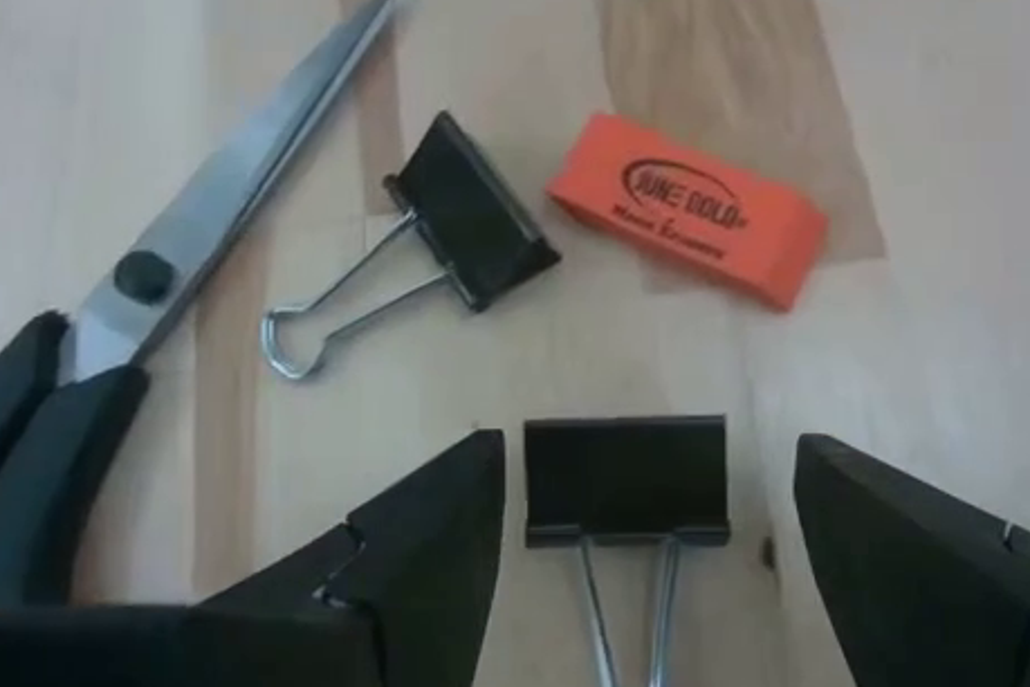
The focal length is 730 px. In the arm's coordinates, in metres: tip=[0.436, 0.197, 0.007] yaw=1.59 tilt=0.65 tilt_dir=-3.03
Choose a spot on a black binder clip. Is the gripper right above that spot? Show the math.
Black binder clip: at (627, 479)
Going straight down, the gripper lands at: (653, 464)
Offset right in the picture ≈ -0.004 m
Offset up in the picture ≈ -0.003 m
Picture right, in the arm's axes = (cos(yaw), sin(yaw)) = (cos(1.59), sin(1.59)) = (-0.019, 1.000)
Picture up, in the arm's axes = (-sin(yaw), cos(yaw)) = (-1.000, -0.019)
Move = offset right × picture right + offset up × picture up = -0.004 × (-0.019, 1.000) + (-0.003) × (-1.000, -0.019) = (0.003, -0.004) m
Goal = tip + move = (0.436, 0.197) + (0.003, -0.004) = (0.439, 0.193) m
Distance to move = √(0.003² + (-0.004)²) = 0.005 m
Lined up (within 0.02 m)? 0.005 < 0.02, so yes
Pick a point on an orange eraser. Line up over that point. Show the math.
Orange eraser: at (683, 178)
Going straight down, the gripper lands at: (653, 464)
Offset right in the picture ≈ 0.007 m
Offset up in the picture ≈ 0.053 m
Picture right, in the arm's axes = (cos(yaw), sin(yaw)) = (cos(1.59), sin(1.59)) = (-0.019, 1.000)
Picture up, in the arm's axes = (-sin(yaw), cos(yaw)) = (-1.000, -0.019)
Move = offset right × picture right + offset up × picture up = 0.007 × (-0.019, 1.000) + 0.053 × (-1.000, -0.019) = (-0.053, 0.006) m
Goal = tip + move = (0.436, 0.197) + (-0.053, 0.006) = (0.383, 0.203) m
Distance to move = √((-0.053)² + 0.006²) = 0.053 m
Lined up already (within 0.02 m)? 0.053 ≥ 0.02, so no
